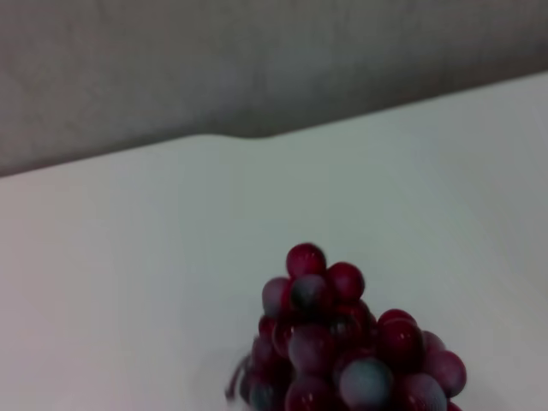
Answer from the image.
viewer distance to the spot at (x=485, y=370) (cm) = 27.6
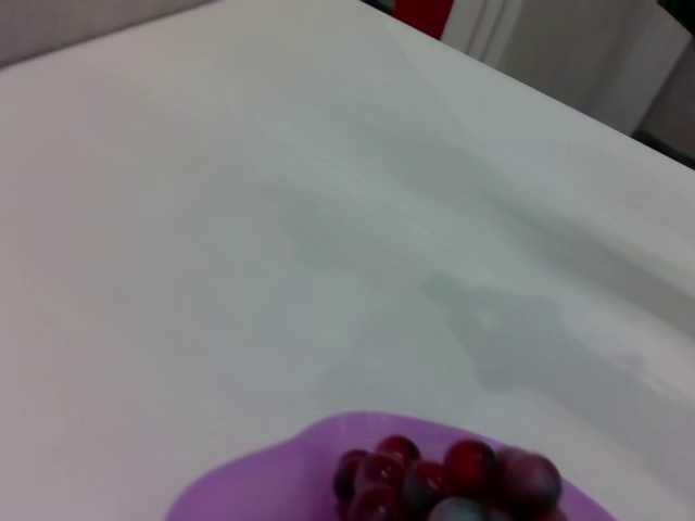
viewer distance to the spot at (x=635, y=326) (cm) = 44.9
